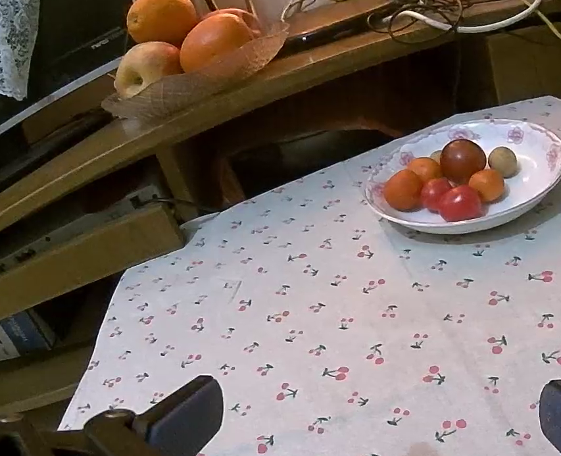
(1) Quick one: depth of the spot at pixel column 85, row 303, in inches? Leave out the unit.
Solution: 31.8
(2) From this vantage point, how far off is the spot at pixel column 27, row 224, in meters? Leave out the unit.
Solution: 0.631
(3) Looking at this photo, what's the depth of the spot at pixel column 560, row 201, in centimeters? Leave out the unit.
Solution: 35.2
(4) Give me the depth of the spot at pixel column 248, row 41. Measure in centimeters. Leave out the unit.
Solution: 49.9
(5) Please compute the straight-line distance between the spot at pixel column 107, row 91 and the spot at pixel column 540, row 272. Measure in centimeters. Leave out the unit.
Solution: 78.0
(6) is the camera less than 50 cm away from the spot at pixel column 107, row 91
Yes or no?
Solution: No
